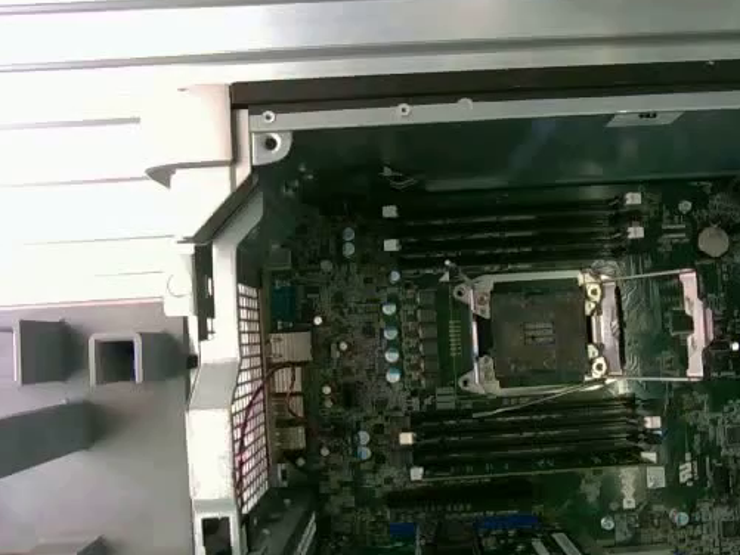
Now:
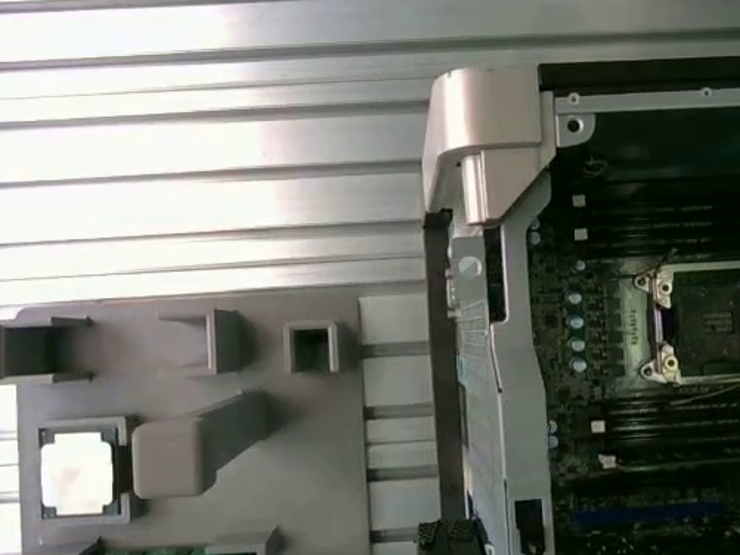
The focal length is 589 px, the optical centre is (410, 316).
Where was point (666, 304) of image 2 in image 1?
[485, 315]
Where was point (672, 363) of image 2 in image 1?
[490, 374]
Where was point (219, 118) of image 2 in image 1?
[49, 129]
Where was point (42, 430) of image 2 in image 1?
out of view
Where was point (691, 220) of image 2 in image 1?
[512, 230]
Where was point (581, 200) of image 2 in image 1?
[392, 210]
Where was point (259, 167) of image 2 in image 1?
[88, 178]
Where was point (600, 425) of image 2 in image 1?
[408, 437]
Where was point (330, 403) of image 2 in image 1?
[154, 413]
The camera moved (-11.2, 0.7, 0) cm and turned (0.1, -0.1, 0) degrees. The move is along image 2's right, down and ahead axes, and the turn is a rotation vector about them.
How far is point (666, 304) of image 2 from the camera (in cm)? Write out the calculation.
In image 1: (485, 315)
Lens distortion: small
Without the rotation = (485, 315) rotated by (-0.1, 0.1, 0) degrees = (486, 316)
Shift in x = 486 - 666 = -180 px
Pixels from centre = 486 - 410 = 76 px
Depth = (focal length × move right - pixels from centre × move ahead) / shift = (589 × (-11.2) - 76 × 0) / (-180) = (-6596.8 - 0) / (-180) = -6596.8 / (-180) = 36.6 cm
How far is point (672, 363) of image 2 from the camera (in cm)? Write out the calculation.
In image 1: (490, 374)
Lens distortion: small
Without the rotation = (490, 374) rotated by (-0.1, 0.1, 0) degrees = (491, 375)
Shift in x = 491 - 672 = -181 px
Pixels from centre = 491 - 410 = 81 px
Depth = (focal length × move right - pixels from centre × move ahead) / shift = (589 × (-11.2) - 81 × 0) / (-181) = (-6596.8 - 0) / (-181) = -6596.8 / (-181) = 36.4 cm
